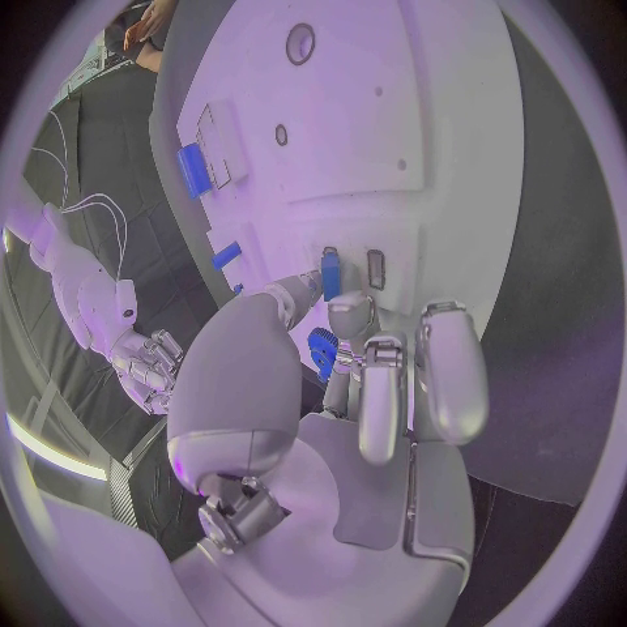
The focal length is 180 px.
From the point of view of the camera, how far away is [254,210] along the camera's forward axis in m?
0.169

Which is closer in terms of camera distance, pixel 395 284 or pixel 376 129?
pixel 376 129

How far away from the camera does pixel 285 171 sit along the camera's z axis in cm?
11.2

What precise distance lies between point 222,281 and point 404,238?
0.439 m

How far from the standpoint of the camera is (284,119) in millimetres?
88

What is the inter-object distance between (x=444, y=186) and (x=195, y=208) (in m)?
0.410

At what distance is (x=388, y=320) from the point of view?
0.136 m

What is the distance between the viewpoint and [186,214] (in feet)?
1.174

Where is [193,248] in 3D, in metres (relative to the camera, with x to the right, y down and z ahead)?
(-0.381, -0.169, 0.464)

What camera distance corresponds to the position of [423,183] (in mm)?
65

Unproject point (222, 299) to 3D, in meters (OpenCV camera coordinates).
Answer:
(-0.303, -0.043, 0.532)

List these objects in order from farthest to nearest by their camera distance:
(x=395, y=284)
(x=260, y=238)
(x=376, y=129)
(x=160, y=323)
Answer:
(x=160, y=323)
(x=260, y=238)
(x=395, y=284)
(x=376, y=129)

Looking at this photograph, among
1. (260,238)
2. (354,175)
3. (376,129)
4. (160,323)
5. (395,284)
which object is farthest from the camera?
(160,323)

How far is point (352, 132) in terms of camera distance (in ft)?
0.236

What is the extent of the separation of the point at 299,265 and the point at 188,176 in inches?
7.33

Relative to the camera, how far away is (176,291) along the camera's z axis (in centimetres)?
89.9

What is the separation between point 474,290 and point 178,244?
1.197 m

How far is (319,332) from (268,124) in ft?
0.568

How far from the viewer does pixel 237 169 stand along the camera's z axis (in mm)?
135

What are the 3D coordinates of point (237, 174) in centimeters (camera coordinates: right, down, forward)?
(-7.4, -10.7, 13.7)

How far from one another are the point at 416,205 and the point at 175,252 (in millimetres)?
1163

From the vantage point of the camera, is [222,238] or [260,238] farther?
[222,238]

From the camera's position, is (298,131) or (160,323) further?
(160,323)
